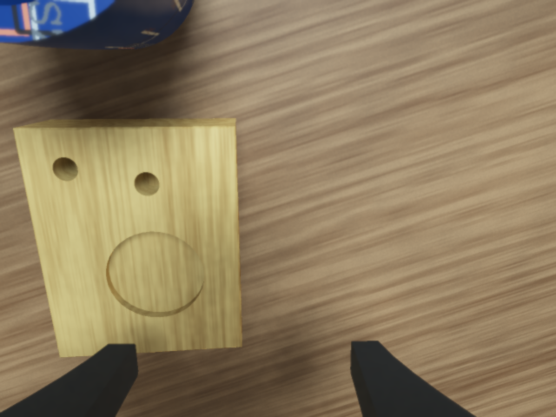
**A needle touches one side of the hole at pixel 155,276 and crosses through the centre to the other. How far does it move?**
approximately 3 centimeters

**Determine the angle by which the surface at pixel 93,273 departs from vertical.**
approximately 90 degrees

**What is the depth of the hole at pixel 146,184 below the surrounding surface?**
approximately 1 centimeter

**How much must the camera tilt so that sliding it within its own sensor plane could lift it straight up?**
approximately 71 degrees

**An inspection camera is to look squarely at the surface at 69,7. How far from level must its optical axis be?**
approximately 90 degrees

